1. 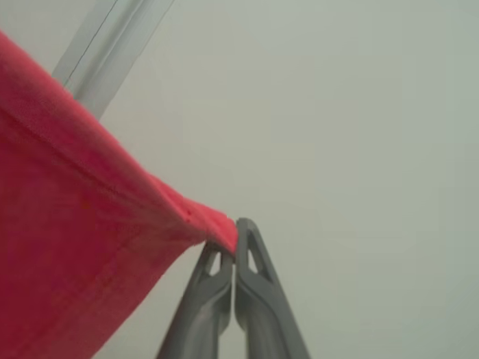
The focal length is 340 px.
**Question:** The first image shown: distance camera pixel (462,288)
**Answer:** 402 millimetres

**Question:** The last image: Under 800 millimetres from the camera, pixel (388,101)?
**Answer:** yes

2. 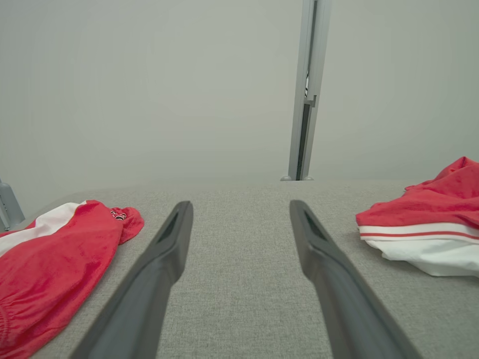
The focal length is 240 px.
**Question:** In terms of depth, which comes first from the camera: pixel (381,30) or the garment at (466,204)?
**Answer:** the garment at (466,204)

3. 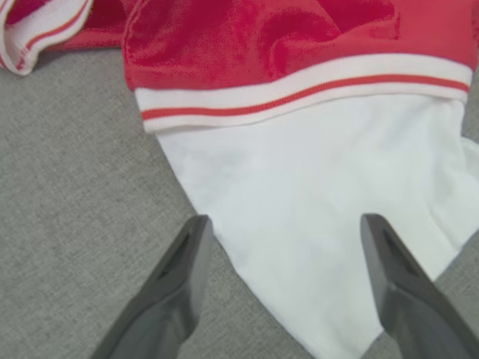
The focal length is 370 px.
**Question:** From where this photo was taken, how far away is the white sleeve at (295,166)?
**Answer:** 162 millimetres

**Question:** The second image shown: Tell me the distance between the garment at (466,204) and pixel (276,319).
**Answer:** 252 millimetres

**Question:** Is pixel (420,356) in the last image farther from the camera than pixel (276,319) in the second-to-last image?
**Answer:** no

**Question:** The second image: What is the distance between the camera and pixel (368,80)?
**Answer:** 711 millimetres

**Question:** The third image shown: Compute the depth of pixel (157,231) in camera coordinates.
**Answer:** 165 millimetres

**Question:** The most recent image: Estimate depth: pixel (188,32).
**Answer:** 171 millimetres

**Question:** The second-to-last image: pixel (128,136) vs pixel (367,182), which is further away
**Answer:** pixel (128,136)

